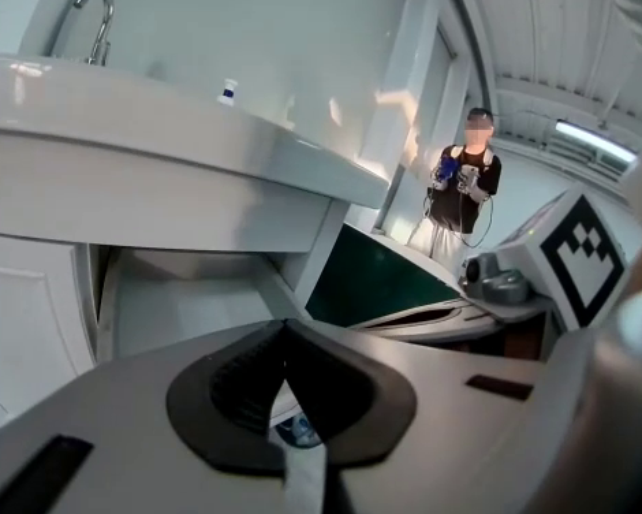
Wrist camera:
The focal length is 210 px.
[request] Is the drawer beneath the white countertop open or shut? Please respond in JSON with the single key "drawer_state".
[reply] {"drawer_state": "open"}
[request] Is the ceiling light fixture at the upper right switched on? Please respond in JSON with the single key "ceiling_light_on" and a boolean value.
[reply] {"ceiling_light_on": true}
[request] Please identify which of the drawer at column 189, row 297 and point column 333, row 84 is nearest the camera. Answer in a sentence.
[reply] It's the drawer at column 189, row 297.
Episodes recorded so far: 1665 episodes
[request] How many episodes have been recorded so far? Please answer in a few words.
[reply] 1665 episodes
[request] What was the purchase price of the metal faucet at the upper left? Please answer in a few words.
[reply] The photo cannot show that.
